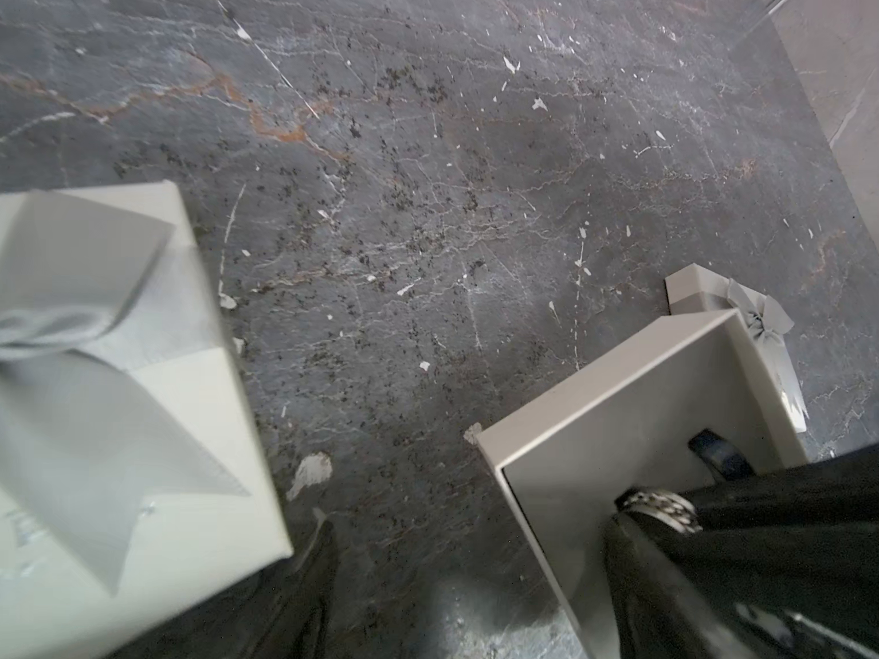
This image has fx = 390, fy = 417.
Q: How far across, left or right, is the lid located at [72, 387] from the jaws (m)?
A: left: 0.063
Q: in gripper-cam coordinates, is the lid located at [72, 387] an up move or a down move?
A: up
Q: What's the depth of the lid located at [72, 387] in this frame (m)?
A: 0.061
